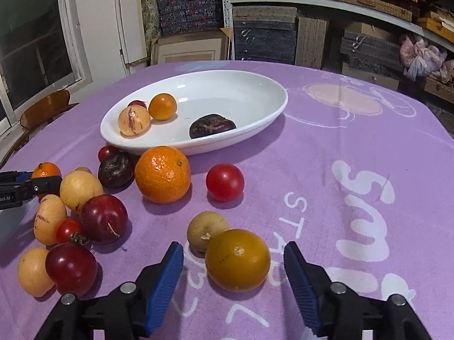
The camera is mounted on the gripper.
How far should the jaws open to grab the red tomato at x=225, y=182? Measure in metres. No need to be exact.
around 0.03 metres

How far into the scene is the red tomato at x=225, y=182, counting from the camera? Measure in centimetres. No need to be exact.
around 17 centimetres

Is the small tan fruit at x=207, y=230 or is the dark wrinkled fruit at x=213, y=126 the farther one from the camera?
the dark wrinkled fruit

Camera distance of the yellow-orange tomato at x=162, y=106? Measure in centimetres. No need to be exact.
around 26 centimetres

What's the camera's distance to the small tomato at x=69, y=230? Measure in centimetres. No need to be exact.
around 13 centimetres

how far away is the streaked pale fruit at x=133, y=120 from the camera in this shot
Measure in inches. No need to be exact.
around 9 inches

